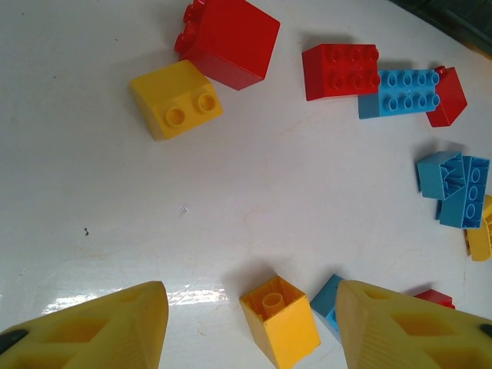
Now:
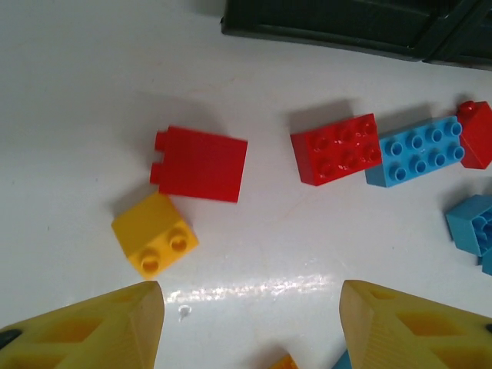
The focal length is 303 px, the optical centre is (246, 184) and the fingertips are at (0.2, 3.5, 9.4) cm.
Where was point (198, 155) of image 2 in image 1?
[236, 20]
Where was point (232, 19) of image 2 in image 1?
out of view
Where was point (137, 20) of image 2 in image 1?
out of view
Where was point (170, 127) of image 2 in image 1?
out of view
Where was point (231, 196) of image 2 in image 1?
[259, 71]
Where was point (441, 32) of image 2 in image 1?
out of view
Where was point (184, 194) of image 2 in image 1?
[218, 54]
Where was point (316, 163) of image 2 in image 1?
[328, 74]
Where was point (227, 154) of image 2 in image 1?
[262, 29]
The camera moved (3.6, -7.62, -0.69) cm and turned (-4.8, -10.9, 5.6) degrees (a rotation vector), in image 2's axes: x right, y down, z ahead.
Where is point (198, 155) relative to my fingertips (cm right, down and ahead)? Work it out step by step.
Same point in image 1: (236, 20)
Lens distortion: small
Without the rotation = (236, 20) rotated by (4.8, 10.9, -5.6) degrees = (277, -17)
Parallax in y = -17 - 155 = -172 px
Pixels from centre = -17 - 184 = -201 px
Depth = (focal length · move down - pixels from centre · move ahead) / parallax = (303 · (-7.62) - (-201) · (-0.69)) / (-172) = (-2308.86 - 138.69) / (-172) = -2447.55 / (-172) = 14.2 cm
Right of the camera = (x - centre x) · depth / focal length = (198 - 246) · 14.2 / 303 = -2.2 cm
Down from the camera = (y - centre y) · depth / focal length = (155 - 184) · 14.2 / 303 = -1.4 cm
From the fingertips = (right, down, depth) - fingertips = (-2.2, -1.4, 14.2) - (0.2, 3.5, 9.4) = (-2.4, -4.9, 4.8) cm
Would the fingertips close on that exact spot? no
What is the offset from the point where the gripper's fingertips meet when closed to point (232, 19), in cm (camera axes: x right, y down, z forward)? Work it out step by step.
Same point in image 1: out of view, so can't triangulate
Depth ≈ 13.5 cm
Right of the camera = (x - centre x) · depth / focal length = (232 - 246) · 13.5 / 303 = -0.6 cm
Down from the camera = (y - centre y) · depth / focal length = (19 - 184) · 13.5 / 303 = -7.4 cm
From the fingertips = (right, down, depth) - fingertips = (-0.6, -7.4, 13.5) - (0.2, 3.5, 9.4) = (-0.8, -10.9, 4.1) cm
Would the fingertips close on that exact spot? no
